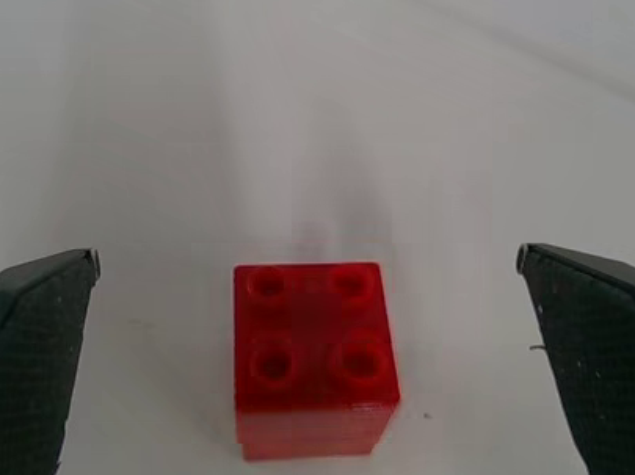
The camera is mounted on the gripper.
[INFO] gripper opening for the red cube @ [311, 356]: 3.0 centimetres
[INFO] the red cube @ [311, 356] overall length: 4.3 centimetres
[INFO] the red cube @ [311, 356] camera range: 11.6 centimetres
